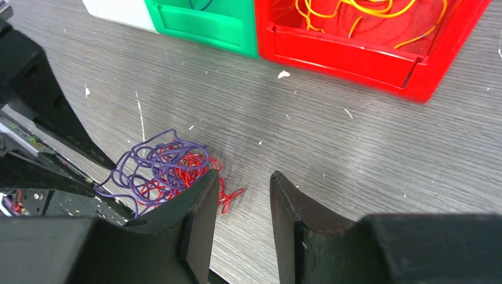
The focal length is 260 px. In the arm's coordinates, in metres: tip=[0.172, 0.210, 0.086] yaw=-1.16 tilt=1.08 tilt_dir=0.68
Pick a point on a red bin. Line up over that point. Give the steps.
Red bin: pixel (405, 70)
Going straight down, the gripper lands at: (285, 177)
Offset right in the image ≈ 0.090 m
Offset up in the image ≈ 0.060 m
Image right, in the arm's axes = (cos(yaw), sin(yaw)) = (cos(-1.16), sin(-1.16)) = (0.399, -0.917)
Image up, in the arm's axes = (-sin(yaw), cos(yaw)) = (0.917, 0.399)
Move = offset right * image right + offset up * image up = 0.090 * (0.399, -0.917) + 0.060 * (0.917, 0.399) = (0.091, -0.059) m
New position = tip + move = (0.172, 0.210) + (0.091, -0.059) = (0.263, 0.151) m
Distance to move = sqrt(0.091^2 + (-0.059)^2) = 0.108 m
Lined up already (within 0.02 m)? 0.108 >= 0.02, so no
